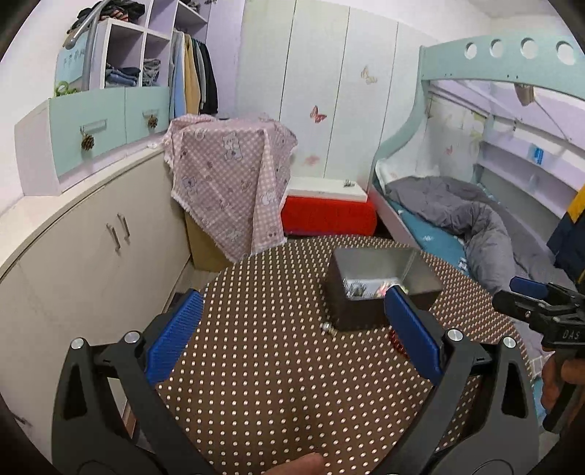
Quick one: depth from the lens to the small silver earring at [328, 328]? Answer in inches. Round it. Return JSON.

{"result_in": 10}

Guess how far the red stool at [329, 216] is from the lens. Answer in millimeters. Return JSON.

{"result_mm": 1527}

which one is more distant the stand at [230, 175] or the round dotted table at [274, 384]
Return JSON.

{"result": "stand"}

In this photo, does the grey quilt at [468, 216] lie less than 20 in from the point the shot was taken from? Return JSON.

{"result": false}

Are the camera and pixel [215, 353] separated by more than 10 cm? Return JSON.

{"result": true}

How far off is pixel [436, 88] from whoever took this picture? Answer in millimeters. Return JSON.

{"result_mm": 1296}

